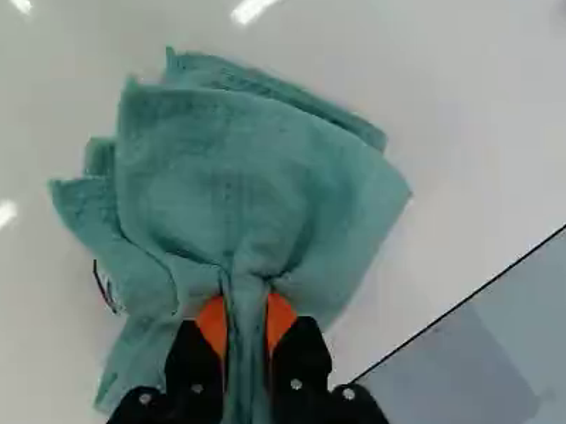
Not the pixel distance, the real one: how far is the teal-green cloth towel near <236, 189> from pixel <253, 343>?
Answer:
7.7 centimetres
Please determine how far apart pixel <558, 396> and pixel <420, 200> are.
Answer:
125.2 centimetres
Which is nearer to the camera, would you say: pixel <558, 396> or pixel <389, 9>?
Answer:
pixel <389, 9>
Which of these two is further from the camera: pixel <108, 295>, pixel <183, 369>?
Answer:
pixel <108, 295>
Give the depth of the teal-green cloth towel near <236, 189> relative to the camera.
Answer:
17.5 centimetres
Pixel <352, 213> — depth?
Answer:
17.9 centimetres
I need to know if pixel <253, 343> is closer than 29 centimetres to the camera. Return a boolean.
Answer:
true
